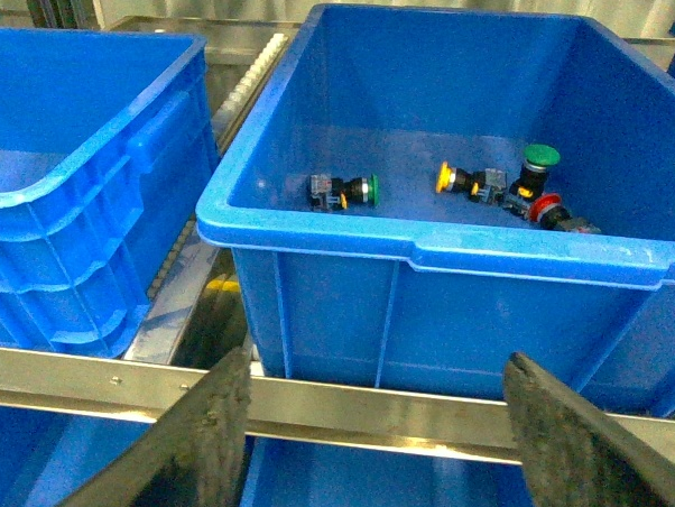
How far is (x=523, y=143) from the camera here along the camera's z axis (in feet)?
2.203

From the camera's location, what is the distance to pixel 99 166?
1.025 feet

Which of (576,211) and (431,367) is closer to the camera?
(431,367)

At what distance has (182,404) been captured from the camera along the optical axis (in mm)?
77

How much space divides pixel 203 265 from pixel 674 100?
0.442 m

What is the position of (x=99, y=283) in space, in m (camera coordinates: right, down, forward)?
(-0.178, 0.022, 0.328)

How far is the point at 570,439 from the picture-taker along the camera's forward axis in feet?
0.249

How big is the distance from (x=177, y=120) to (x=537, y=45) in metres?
0.474

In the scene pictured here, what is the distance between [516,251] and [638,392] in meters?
0.185

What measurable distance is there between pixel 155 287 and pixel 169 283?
0.013 m

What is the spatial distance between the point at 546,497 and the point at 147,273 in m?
0.382

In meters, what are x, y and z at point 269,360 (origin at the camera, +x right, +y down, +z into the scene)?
(-0.051, 0.081, 0.335)

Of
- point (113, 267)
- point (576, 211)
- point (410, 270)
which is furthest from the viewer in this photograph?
point (576, 211)

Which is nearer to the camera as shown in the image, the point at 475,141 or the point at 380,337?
the point at 380,337

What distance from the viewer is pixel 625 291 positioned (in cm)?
23.7

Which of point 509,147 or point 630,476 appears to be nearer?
point 630,476

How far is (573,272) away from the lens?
217 millimetres

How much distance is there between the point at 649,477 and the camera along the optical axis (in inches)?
2.55

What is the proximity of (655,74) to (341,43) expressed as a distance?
0.372 metres

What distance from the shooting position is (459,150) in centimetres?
64.6

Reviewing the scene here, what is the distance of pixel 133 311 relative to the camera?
1.232 ft

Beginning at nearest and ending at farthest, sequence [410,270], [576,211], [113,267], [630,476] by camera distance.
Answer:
[630,476] → [410,270] → [113,267] → [576,211]

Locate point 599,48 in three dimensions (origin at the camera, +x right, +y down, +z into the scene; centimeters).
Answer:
(29.6, -23.1, 51.2)
